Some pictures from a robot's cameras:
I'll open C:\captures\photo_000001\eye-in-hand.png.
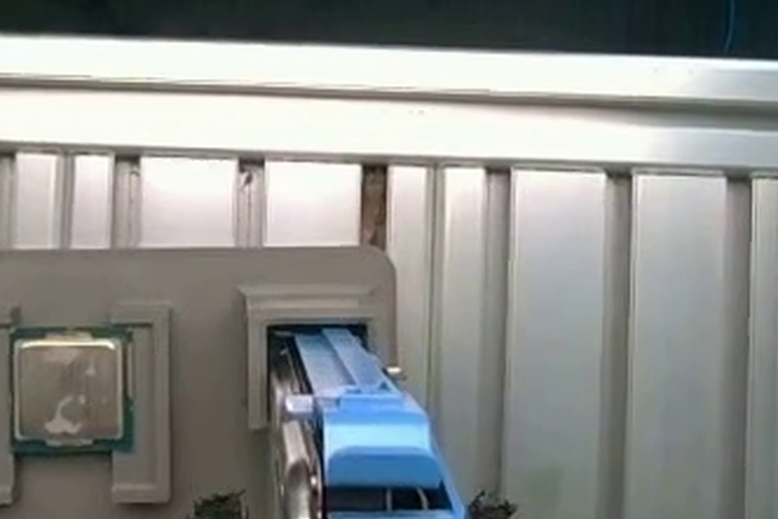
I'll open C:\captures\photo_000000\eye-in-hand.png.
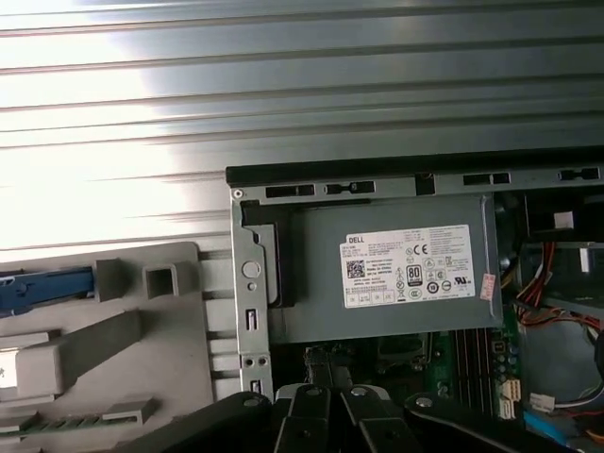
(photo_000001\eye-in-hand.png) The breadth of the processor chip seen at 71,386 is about 3.5 cm.
